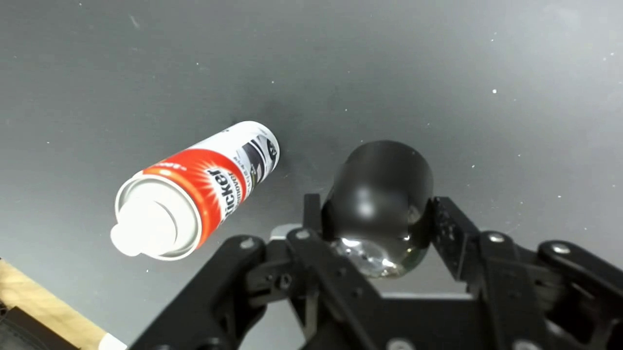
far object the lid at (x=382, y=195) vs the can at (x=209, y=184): can
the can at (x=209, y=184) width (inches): 2.0
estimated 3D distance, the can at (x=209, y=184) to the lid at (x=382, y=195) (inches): 4.0
